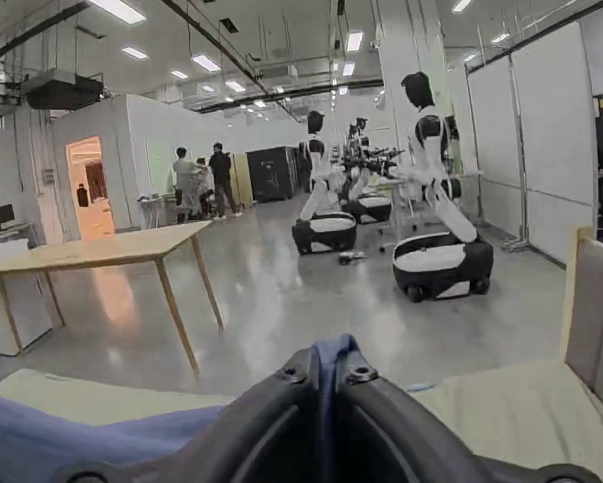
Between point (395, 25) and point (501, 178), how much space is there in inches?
141.17

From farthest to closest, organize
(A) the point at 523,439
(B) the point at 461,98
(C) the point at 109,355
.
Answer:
(B) the point at 461,98 > (C) the point at 109,355 > (A) the point at 523,439

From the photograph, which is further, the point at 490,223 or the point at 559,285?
the point at 490,223

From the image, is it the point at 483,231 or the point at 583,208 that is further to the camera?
the point at 483,231

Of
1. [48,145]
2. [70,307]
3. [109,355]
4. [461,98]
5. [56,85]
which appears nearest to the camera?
[109,355]

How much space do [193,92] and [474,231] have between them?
798.0 centimetres

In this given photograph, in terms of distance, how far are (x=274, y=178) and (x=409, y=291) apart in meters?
6.22

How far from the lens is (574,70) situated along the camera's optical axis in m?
1.50

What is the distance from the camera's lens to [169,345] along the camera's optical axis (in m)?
2.25

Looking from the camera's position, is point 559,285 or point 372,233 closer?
point 559,285

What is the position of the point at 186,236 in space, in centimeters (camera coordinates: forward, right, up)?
(190.1, -67.3, 2.2)

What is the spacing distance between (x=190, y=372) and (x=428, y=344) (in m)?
1.40

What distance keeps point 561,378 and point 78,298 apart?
4.33 m

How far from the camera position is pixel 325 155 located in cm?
348.5

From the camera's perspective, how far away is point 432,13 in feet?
14.89

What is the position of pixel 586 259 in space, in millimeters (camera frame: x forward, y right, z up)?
(612, 677, -60)

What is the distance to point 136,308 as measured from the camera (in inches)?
120.17

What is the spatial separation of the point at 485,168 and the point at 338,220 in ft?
5.81

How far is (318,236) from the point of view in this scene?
358.7cm

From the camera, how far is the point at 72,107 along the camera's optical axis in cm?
595.6

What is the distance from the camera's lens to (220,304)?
288.0 cm

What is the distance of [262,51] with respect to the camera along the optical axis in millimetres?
8249

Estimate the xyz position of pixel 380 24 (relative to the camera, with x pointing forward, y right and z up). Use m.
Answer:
(4.867, 1.308, 3.720)
